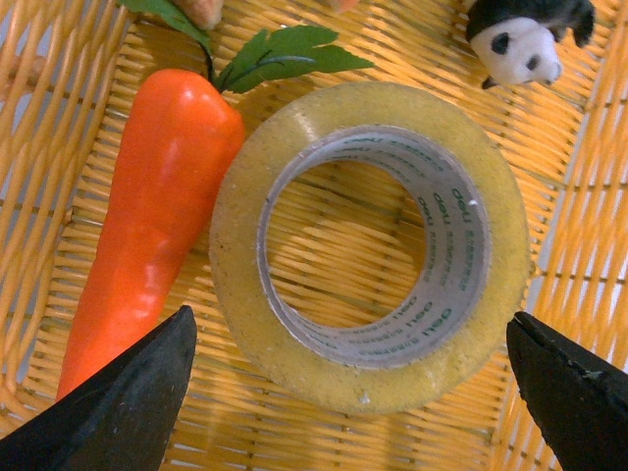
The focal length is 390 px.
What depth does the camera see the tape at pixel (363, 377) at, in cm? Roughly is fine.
~13 cm

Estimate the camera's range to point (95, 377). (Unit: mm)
~73 mm

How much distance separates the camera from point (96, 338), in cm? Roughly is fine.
~14 cm

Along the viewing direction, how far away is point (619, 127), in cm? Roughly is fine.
~19 cm

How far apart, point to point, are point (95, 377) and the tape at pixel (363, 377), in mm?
~81 mm

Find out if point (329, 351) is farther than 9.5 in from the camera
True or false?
false

